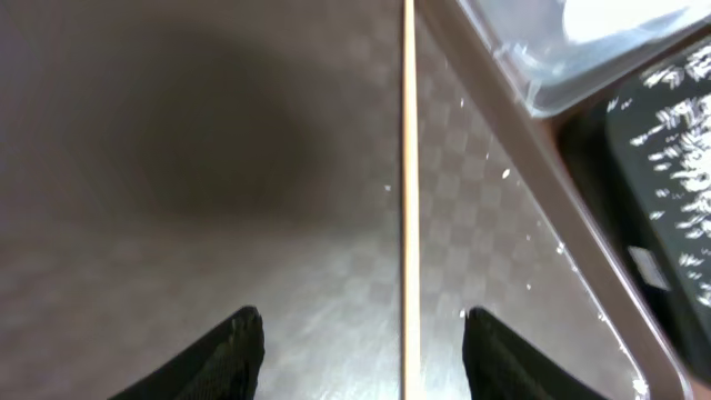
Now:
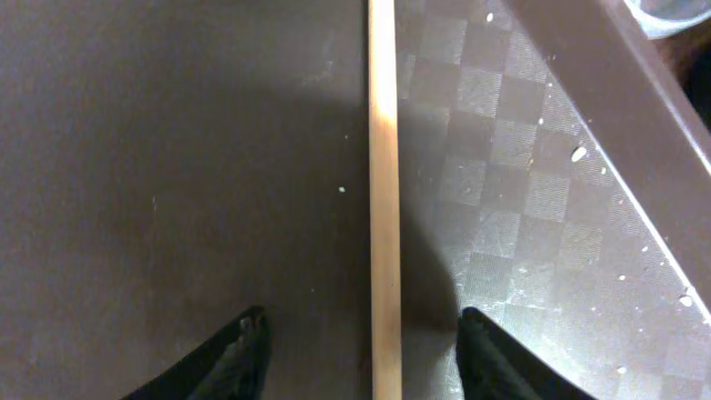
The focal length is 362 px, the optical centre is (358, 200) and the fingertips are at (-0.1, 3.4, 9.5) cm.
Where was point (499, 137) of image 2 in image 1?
[466, 164]
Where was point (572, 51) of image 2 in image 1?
[501, 124]
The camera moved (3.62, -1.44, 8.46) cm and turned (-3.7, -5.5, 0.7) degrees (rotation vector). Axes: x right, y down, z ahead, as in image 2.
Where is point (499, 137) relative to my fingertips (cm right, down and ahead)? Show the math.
Match in image 1: (466, 164)
Lens distortion: small
Corrected for the turn = (466, 164) rotated by (3.7, 5.5, -0.7) degrees = (506, 137)
Disparity in x = 506 - 499 = 7 px, too small to triangulate
Estimated depth ~ 9.9 cm
Right of the camera = (x - centre x) * depth / focal length = (499 - 358) * 9.9 / 362 = 3.9 cm
Down from the camera = (y - centre y) * depth / focal length = (137 - 200) * 9.9 / 362 = -1.7 cm
Offset = (right, down, depth) - fingertips = (3.9, -1.7, 9.9) - (-0.1, 3.4, 9.5) = (4.0, -5.1, 0.4) cm
Would the fingertips close on that exact spot? no
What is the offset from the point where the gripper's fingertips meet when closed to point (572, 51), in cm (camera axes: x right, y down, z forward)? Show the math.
Match in image 1: (501, 124)
Lens distortion: small
Corrected for the turn = (501, 124) rotated by (3.7, 5.5, -0.7) degrees = (545, 93)
Disparity in y = 93 - 51 = 42 px
Pixels from centre = 93 - 200 = -107 px
Depth = (focal length * move down - pixels from centre * move ahead) / disparity = (362 * (-1.44) - (-107) * 8.46) / 42 = (-521.28 - (-905.22)) / 42 = 383.94 / 42 = 9.1 cm
Right of the camera = (x - centre x) * depth / focal length = (572 - 358) * 9.1 / 362 = 5.4 cm
Down from the camera = (y - centre y) * depth / focal length = (51 - 200) * 9.1 / 362 = -3.7 cm
Offset = (right, down, depth) - fingertips = (5.4, -3.7, 9.1) - (-0.1, 3.4, 9.5) = (5.5, -7.1, -0.4) cm
Would the fingertips close on that exact spot? no
